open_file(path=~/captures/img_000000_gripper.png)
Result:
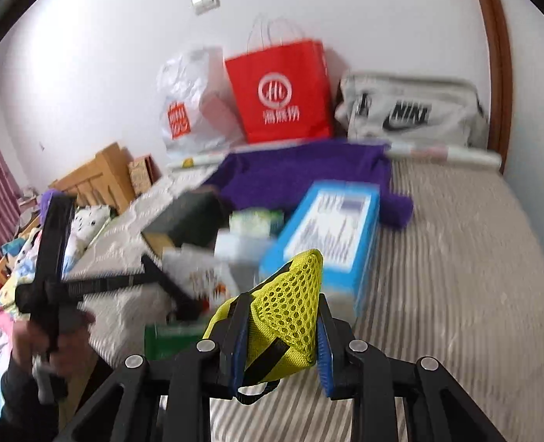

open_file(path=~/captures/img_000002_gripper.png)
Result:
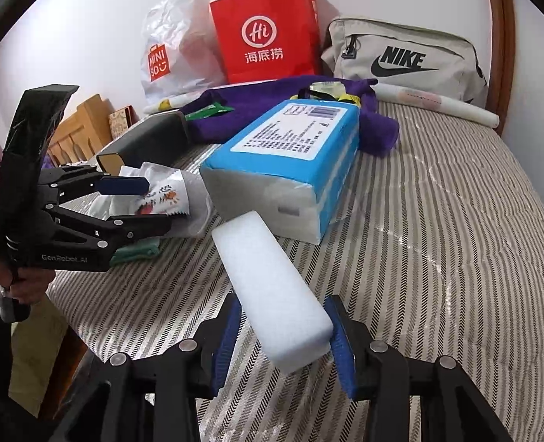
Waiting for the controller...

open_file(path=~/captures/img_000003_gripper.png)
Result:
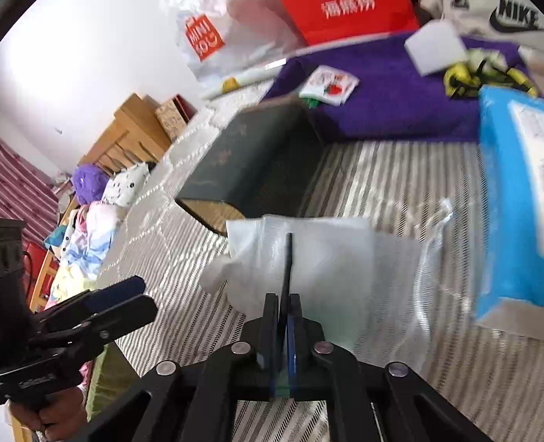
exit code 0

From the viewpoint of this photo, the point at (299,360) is 0.069 meters away.
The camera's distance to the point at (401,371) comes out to 0.057 meters.
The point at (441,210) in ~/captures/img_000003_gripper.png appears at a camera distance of 0.136 meters.
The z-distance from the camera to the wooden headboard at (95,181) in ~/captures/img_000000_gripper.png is 1.071 meters.
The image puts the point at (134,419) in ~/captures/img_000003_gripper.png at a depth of 0.042 meters.
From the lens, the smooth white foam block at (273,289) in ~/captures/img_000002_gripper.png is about 0.101 meters away.
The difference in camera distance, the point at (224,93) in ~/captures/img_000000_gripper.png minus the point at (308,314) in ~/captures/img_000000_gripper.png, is 0.494 meters.
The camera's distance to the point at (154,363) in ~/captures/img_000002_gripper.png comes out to 0.067 meters.
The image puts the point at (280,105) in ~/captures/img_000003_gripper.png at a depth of 0.189 meters.
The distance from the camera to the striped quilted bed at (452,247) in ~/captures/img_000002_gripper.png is 0.149 meters.
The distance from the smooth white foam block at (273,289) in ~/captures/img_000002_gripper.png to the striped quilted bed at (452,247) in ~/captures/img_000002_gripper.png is 0.150 meters.
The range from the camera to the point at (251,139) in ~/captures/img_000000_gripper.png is 0.636 meters.
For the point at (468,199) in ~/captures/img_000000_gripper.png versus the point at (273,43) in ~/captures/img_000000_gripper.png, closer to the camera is the point at (468,199) in ~/captures/img_000000_gripper.png.
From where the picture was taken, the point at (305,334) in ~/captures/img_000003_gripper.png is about 0.083 meters away.
